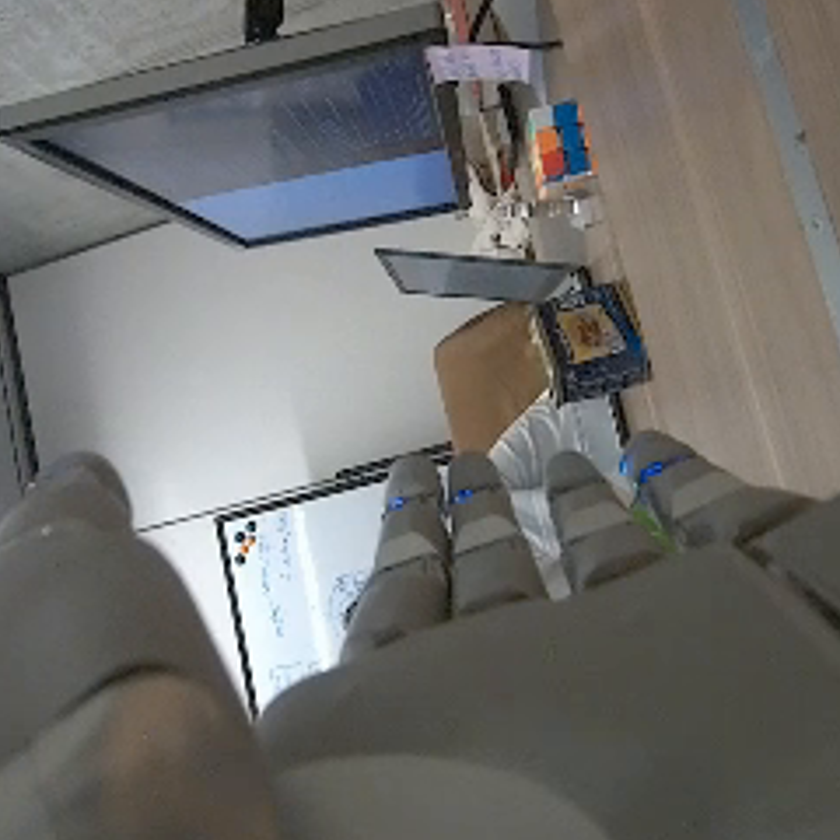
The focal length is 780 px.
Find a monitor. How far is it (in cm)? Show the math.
Pixel: (246, 138)
Opposite edges: (97, 180), (453, 104)
Span in pixels = sqrt((453 - 97)^2 + (180 - 104)^2) = 364 px
True span ≈ 35.7 cm
Depth = focal length * true span / span in pixels = 780 * 35.7 / 364 = 76.5 cm
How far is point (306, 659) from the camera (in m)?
2.140
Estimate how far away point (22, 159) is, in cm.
197.6
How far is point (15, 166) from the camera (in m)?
2.004
